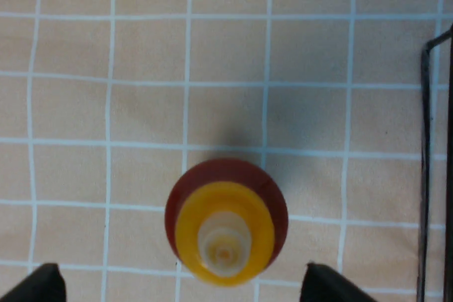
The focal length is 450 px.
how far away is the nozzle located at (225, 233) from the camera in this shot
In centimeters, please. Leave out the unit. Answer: 13.1
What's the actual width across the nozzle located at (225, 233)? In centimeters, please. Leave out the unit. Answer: 1.5
